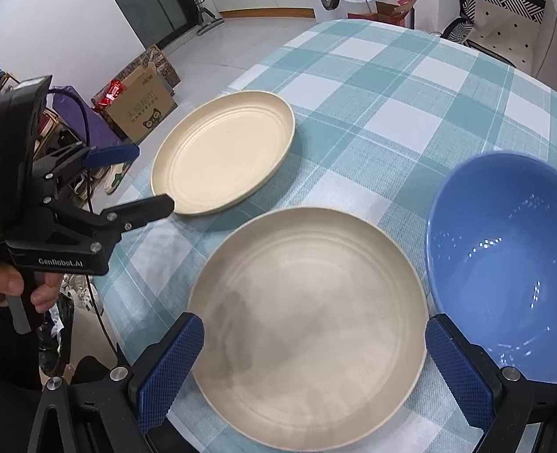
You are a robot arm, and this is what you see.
What depth would a depth sensor at the camera report for the surface at (260, 233)?
248 millimetres
What depth would a depth sensor at the camera report for the surface at (401, 239)?
227 millimetres
What depth would a depth sensor at the camera report for the surface at (99, 217)?
144 millimetres
What depth would a depth sensor at the camera report for the surface at (490, 373)?
54 millimetres
What depth would a depth sensor at the camera report for the surface at (439, 336)?
84 millimetres
What depth would a depth sensor at the camera report for the surface at (248, 60)?
1369 millimetres
The surface at (99, 217) to the surface at (248, 60), how far?
1562 millimetres
